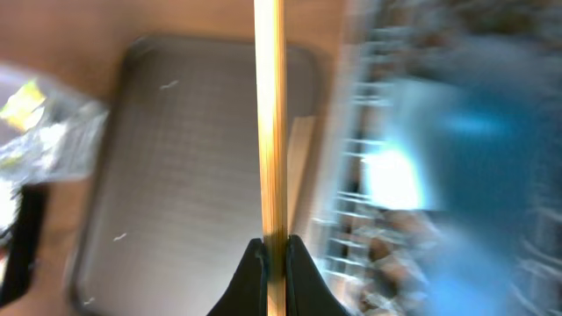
[request] Check whether the distance from the camera to point [438, 77] exceeds 20 centimetres.
[A] Yes
[B] No
[reply] A
[request] Tell me the distance from the camera to point [404, 31].
[A] 33.4 centimetres
[B] 71.0 centimetres
[reply] A
[request] does point [384, 274] exceed 50 centimetres in distance from the camera
[A] No
[B] Yes
[reply] A
[request] Is point [518, 22] nearer than 10 centimetres to the camera or not?
[A] No
[B] Yes
[reply] A
[request] What depth does the camera see point [495, 220] at?
[A] 20.5 centimetres
[B] 58.5 centimetres
[C] 41.2 centimetres
[D] 29.0 centimetres
[reply] D
[request] Estimate depth: point [45, 261].
[A] 41.8 centimetres
[B] 65.9 centimetres
[C] 26.5 centimetres
[reply] A
